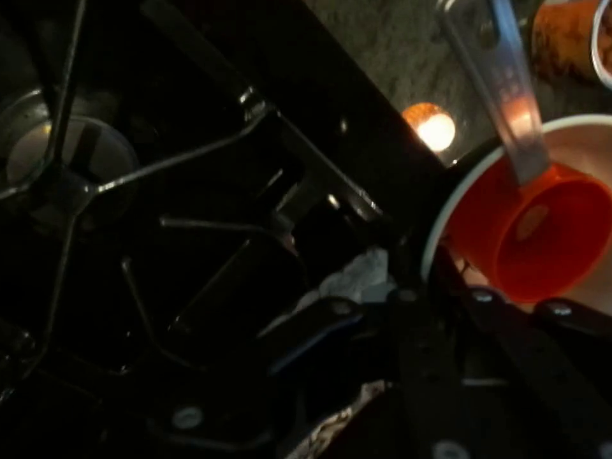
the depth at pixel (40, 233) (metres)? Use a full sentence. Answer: The distance from the camera to pixel (40, 233) comes out to 0.300 m.
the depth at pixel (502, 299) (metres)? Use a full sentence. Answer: The distance from the camera to pixel (502, 299) comes out to 0.125 m.
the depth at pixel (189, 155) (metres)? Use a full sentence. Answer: The distance from the camera to pixel (189, 155) comes out to 0.305 m.
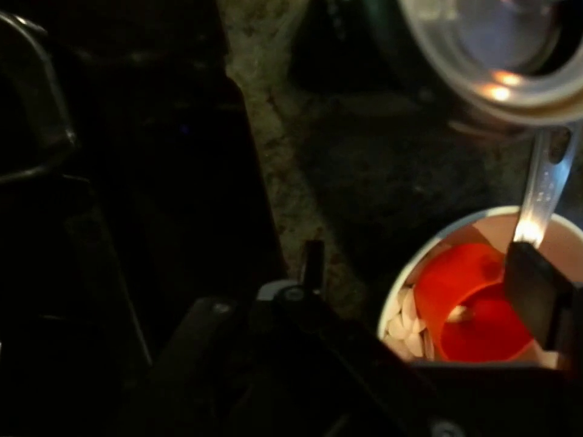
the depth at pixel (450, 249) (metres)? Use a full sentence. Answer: The distance from the camera to pixel (450, 249) comes out to 0.220 m.
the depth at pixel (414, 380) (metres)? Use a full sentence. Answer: The distance from the camera to pixel (414, 380) comes out to 0.078 m.
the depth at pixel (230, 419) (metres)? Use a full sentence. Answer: The distance from the camera to pixel (230, 419) comes out to 0.108 m.
